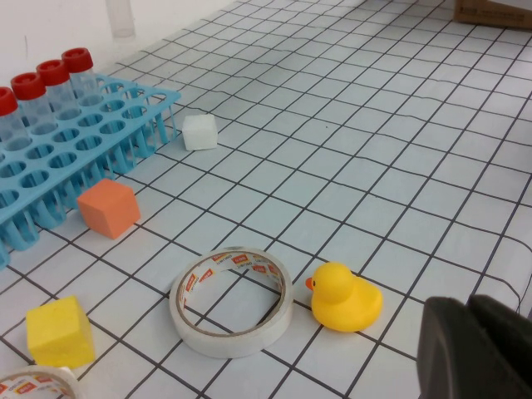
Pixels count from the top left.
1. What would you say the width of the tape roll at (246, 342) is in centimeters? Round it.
9 cm
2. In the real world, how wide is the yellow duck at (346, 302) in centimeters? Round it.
5 cm
